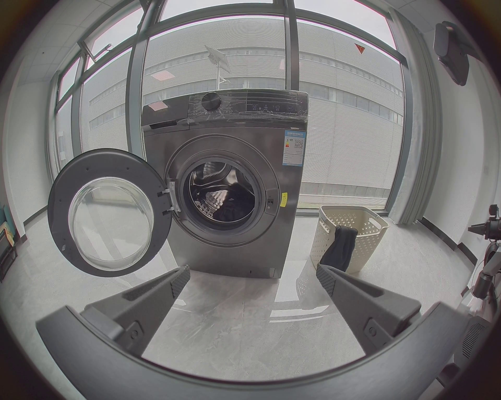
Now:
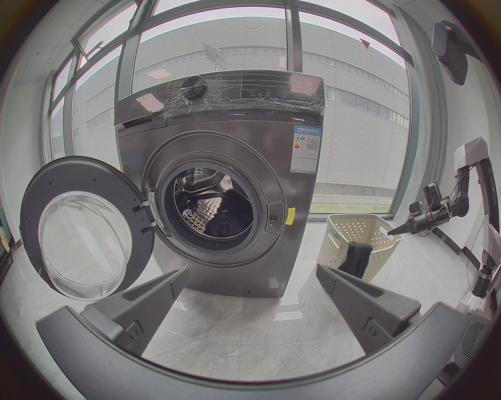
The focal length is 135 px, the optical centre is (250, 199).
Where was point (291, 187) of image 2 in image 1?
[284, 178]
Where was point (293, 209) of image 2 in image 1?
[285, 194]
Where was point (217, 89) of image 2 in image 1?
[228, 104]
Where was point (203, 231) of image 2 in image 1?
[212, 217]
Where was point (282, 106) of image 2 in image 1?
[276, 117]
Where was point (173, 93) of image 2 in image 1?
[194, 104]
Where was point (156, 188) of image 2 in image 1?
[177, 178]
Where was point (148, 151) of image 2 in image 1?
[171, 148]
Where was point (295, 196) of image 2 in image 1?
[288, 185]
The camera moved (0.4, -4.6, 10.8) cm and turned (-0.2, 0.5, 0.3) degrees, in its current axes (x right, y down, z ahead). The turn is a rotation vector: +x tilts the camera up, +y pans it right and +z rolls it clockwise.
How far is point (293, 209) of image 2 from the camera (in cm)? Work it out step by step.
Same point in image 1: (285, 194)
Lens distortion: small
Without the rotation = (285, 194) rotated by (0.2, -0.5, -0.3) degrees = (284, 193)
Disparity in y = 193 - 209 = -16 px
Pixels from centre = 193 - 199 = -6 px
Depth = (focal length * move down - pixels from centre * move ahead) / disparity = (135 * (-4.6) - (-6) * 10.8) / (-16) = (-621 - (-64.8)) / (-16) = -556.2 / (-16) = 34.8 cm
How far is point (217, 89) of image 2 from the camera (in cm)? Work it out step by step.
Same point in image 1: (228, 104)
Lens distortion: too large to triangulate
Depth by eye ≈ 24.1 cm
